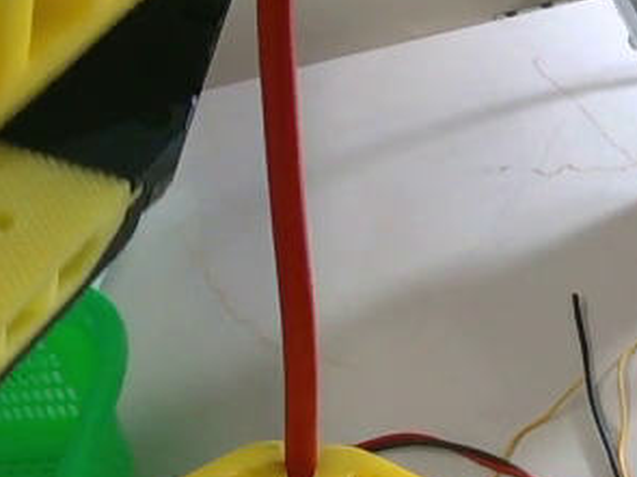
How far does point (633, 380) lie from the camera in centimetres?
42.2

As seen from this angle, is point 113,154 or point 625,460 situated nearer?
point 113,154

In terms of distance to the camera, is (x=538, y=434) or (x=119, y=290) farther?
(x=119, y=290)

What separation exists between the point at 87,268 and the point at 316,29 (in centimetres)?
67.9

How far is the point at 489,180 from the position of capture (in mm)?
548

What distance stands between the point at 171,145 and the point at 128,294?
1.466 ft

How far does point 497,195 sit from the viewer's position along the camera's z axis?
0.537 metres

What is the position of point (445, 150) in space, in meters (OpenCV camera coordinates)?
(0.087, -0.061, 0.582)

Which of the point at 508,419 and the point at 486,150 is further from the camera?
the point at 486,150

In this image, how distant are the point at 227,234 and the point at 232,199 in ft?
0.116

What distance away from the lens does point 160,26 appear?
128 millimetres

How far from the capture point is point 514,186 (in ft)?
1.768

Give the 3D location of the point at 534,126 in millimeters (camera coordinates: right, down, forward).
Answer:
(145, -76, 574)

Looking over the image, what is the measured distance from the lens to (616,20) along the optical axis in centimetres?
63.4

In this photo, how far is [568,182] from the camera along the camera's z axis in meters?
0.529

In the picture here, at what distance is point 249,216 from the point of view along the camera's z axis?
0.588 m

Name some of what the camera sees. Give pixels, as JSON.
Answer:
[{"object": "red cable", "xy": [290, 270]}]

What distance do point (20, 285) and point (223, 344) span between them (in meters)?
0.404
